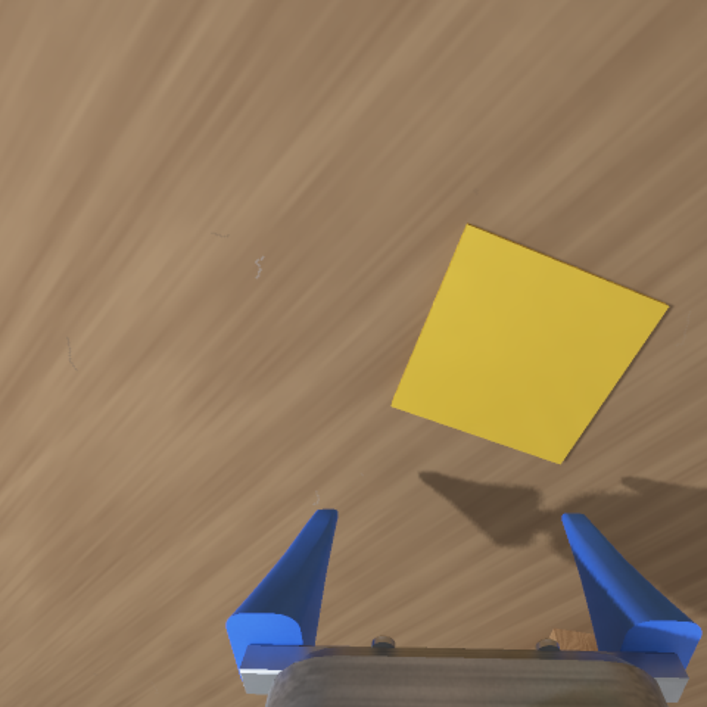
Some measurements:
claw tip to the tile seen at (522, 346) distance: 0.06 metres.
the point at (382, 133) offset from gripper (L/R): 0.02 metres left.
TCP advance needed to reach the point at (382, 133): 0.04 metres.
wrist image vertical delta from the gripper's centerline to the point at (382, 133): 0.11 metres up.
